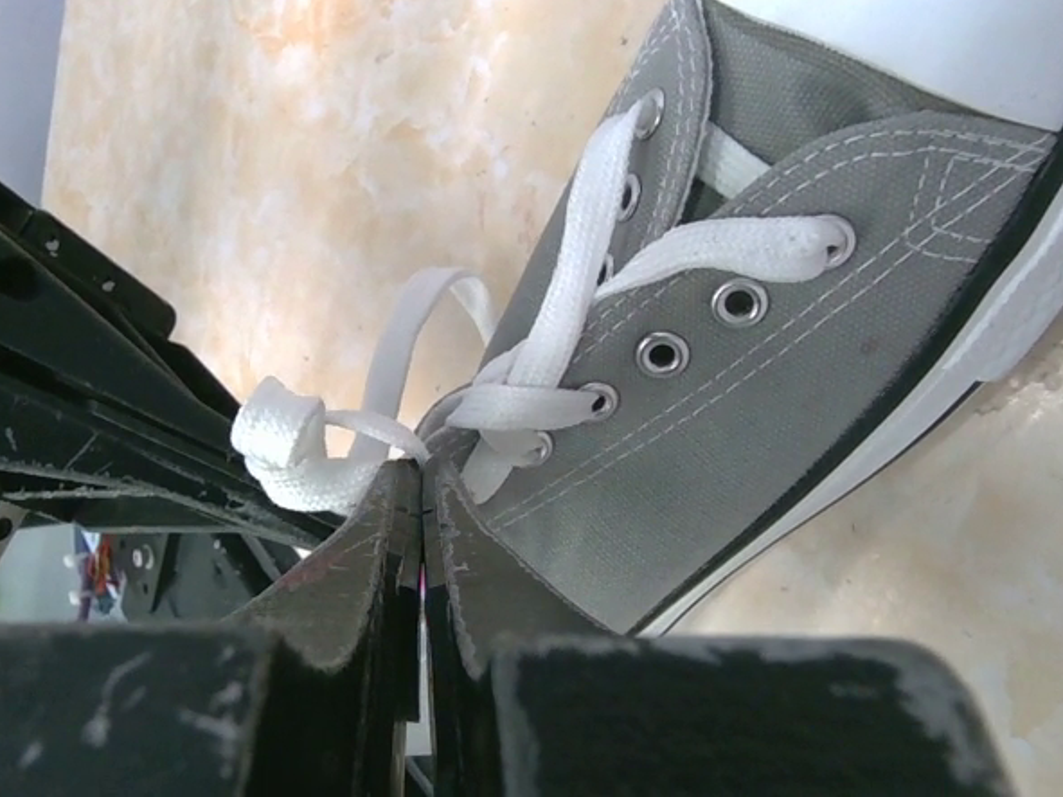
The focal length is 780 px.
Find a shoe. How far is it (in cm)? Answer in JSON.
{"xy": [876, 141], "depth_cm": 11.9}
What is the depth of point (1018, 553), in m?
0.143
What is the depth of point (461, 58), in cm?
25.2
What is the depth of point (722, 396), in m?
0.143
